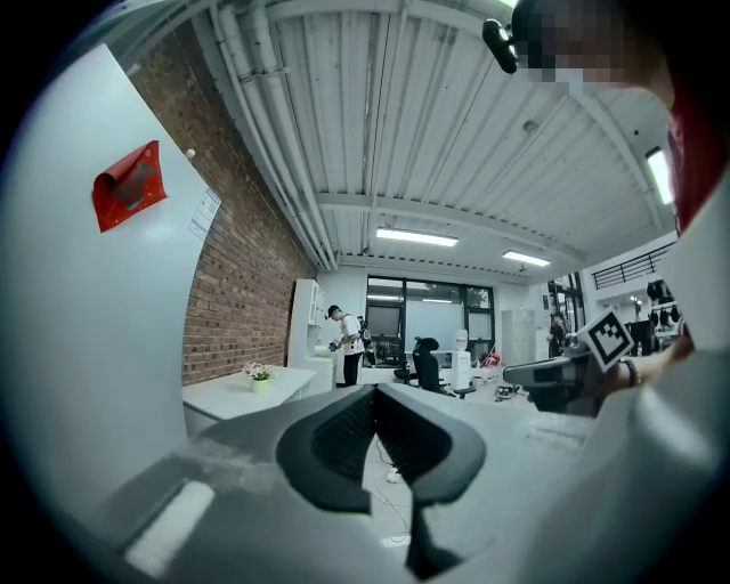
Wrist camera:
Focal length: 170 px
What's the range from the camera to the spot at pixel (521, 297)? I'd say 12.3 ft.
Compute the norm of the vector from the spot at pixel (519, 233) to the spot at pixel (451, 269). Close to 6.0 ft.
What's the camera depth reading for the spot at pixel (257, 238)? That's 4.7 ft.
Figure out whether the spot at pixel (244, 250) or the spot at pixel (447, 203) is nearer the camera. The spot at pixel (244, 250) is nearer the lens.
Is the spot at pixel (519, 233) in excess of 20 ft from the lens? No.
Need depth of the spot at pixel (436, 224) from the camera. It's roughly 8.0 ft from the lens.
